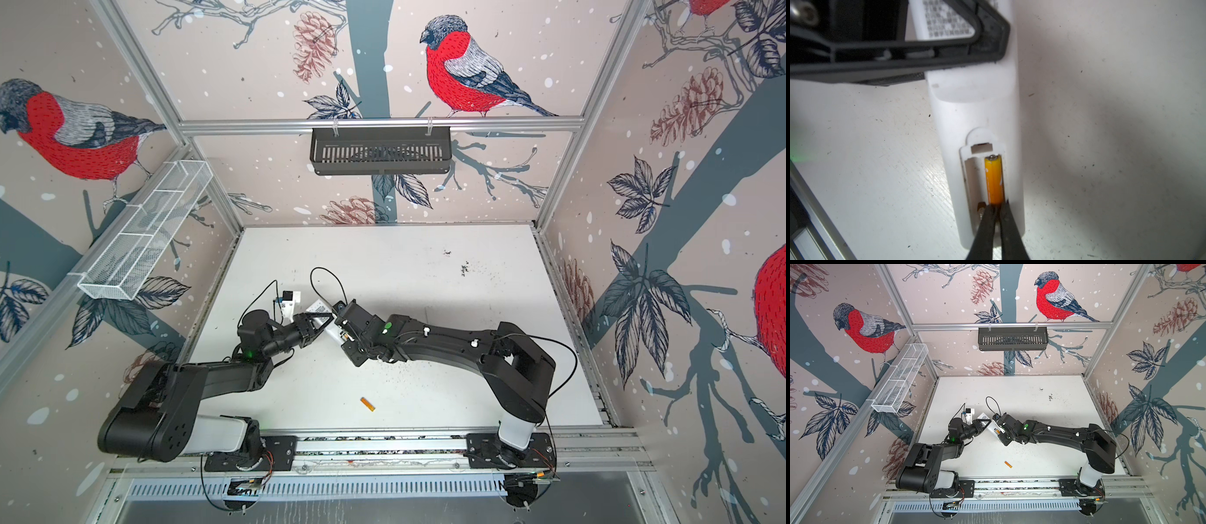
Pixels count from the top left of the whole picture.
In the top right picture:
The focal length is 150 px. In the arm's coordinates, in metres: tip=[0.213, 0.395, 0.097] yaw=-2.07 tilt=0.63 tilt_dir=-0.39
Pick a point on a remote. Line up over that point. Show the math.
Remote: pixel (981, 115)
Spot straight below the gripper: (1001, 184)
Offset right in the image: about -0.005 m
Offset up in the image: about 0.052 m
Image right, in the arm's axes = (cos(yaw), sin(yaw)) = (cos(-2.07), sin(-2.07)) = (-0.479, -0.878)
Image up, in the arm's axes = (-sin(yaw), cos(yaw)) = (0.878, -0.479)
Move = offset right * image right + offset up * image up = -0.005 * (-0.479, -0.878) + 0.052 * (0.878, -0.479) = (0.048, -0.021) m
New position = tip + move = (0.213, 0.395) + (0.048, -0.021) = (0.261, 0.374) m
Length of the move = sqrt(0.048^2 + (-0.021)^2) = 0.052 m
Lined up to begin with (within 0.02 m)? 0.052 >= 0.02, so no
